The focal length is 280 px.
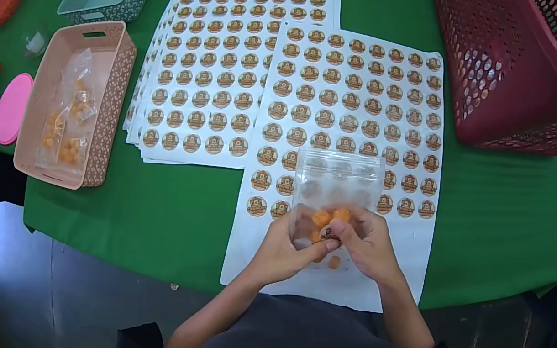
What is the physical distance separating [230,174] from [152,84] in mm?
227

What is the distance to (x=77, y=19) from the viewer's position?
0.459m

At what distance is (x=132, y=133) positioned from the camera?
450 millimetres

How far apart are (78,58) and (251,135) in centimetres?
44.5

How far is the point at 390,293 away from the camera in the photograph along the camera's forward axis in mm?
295

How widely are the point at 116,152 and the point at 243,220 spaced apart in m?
0.262

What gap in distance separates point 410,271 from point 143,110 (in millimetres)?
534

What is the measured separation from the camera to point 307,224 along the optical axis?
346 millimetres

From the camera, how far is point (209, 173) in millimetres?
439

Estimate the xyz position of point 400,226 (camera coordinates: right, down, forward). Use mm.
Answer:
(194, 88, 414)

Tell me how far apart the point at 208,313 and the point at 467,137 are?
466 mm

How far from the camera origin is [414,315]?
0.299m

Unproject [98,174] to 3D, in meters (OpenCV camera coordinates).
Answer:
(-0.317, 0.011, 0.424)

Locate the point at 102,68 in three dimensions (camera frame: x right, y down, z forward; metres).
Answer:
(-0.364, -0.203, 0.461)

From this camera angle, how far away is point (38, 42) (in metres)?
0.471

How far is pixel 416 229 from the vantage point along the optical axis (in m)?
0.410

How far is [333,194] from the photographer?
42.3 cm
